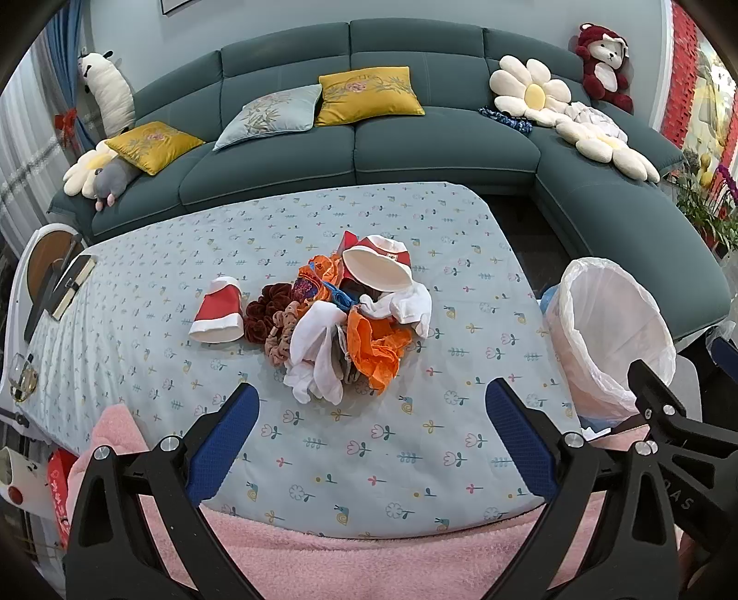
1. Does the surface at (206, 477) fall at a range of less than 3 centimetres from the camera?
no
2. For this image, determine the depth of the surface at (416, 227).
46.1 centimetres.
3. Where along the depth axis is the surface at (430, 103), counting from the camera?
About 109.6 centimetres.
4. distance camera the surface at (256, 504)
I'd say 21.9 centimetres.
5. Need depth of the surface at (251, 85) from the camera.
The camera is 105.7 centimetres from the surface at (251, 85).
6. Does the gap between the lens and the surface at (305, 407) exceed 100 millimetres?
yes
